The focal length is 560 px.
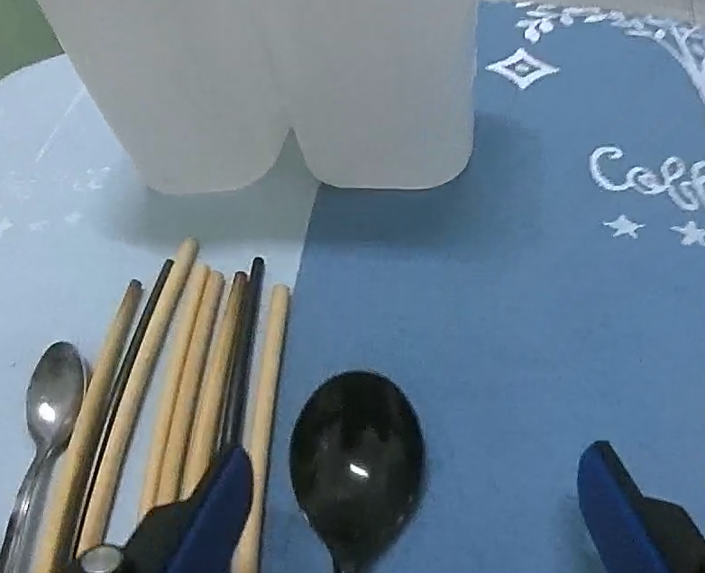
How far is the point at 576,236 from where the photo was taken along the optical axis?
0.176 m

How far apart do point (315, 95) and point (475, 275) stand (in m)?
0.078

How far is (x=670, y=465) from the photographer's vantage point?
0.415 ft

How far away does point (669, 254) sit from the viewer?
6.50 inches

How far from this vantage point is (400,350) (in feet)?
0.537

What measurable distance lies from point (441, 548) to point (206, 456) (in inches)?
2.79

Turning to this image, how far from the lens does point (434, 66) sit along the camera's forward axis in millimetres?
156

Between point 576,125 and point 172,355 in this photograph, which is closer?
point 172,355

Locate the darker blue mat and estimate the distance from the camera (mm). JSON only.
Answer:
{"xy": [682, 354], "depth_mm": 144}

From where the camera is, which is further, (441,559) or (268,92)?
(268,92)

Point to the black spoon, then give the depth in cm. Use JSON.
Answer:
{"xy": [354, 470], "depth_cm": 12.8}

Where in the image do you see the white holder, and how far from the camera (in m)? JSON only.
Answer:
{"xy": [279, 29], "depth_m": 0.153}

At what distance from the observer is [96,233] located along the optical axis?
0.726ft

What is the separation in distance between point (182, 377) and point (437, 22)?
0.131m

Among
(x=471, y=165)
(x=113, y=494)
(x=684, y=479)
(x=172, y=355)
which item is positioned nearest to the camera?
(x=684, y=479)

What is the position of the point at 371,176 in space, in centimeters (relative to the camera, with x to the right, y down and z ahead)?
(0.7, -4.0, 19.8)

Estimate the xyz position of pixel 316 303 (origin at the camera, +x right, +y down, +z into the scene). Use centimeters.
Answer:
(-1.2, 0.5, 17.9)

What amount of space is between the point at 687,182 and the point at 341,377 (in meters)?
0.150

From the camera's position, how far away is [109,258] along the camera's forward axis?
211 millimetres

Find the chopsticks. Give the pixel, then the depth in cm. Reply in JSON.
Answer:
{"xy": [196, 373], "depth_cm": 16.9}

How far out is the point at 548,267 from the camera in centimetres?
17.1
